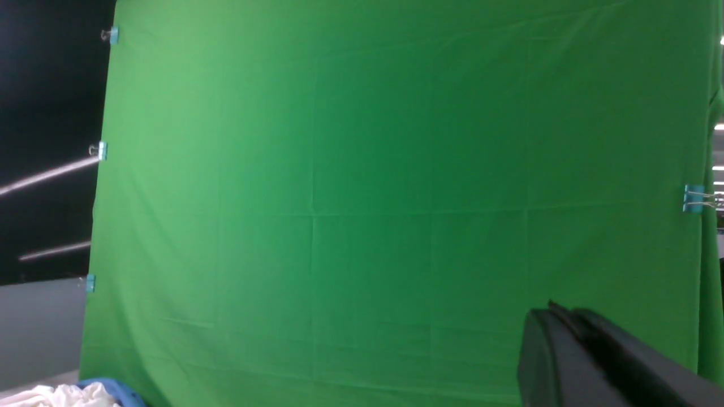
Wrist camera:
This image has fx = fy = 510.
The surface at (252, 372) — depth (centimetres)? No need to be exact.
About 85 cm from the camera.

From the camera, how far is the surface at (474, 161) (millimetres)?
Close to 702 mm.

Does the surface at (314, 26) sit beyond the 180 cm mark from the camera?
no

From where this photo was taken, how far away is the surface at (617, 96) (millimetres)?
It's roughly 631 mm from the lens.

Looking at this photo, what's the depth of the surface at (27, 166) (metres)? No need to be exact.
Its depth is about 1.23 m.

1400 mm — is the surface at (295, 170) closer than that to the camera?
yes

